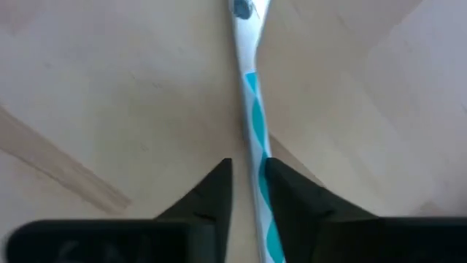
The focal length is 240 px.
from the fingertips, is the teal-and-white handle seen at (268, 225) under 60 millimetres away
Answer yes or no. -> yes
